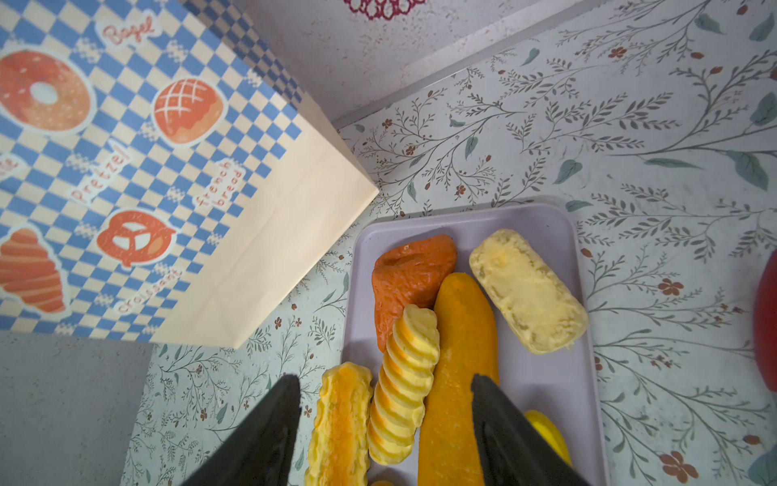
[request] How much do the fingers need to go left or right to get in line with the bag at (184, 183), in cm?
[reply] Left 17.2 cm.
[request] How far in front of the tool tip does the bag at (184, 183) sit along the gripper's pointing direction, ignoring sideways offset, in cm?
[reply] 16.9 cm.
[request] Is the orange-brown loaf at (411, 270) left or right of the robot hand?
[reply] Right.
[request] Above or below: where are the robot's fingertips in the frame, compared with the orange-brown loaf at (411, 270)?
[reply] Below.
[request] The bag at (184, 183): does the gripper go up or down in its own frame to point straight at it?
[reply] Up.
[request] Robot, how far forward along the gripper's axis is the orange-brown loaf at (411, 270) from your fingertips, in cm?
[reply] 19.5 cm.
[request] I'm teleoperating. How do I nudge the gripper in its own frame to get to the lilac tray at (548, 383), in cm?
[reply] Right 15.2 cm / down 13.9 cm / forward 10.3 cm.
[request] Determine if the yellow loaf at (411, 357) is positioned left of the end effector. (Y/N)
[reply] N.
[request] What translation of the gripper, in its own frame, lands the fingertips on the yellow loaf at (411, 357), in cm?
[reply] Right 2.5 cm / down 11.0 cm / forward 10.8 cm.
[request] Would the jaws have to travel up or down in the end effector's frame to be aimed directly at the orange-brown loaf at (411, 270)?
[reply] Down.
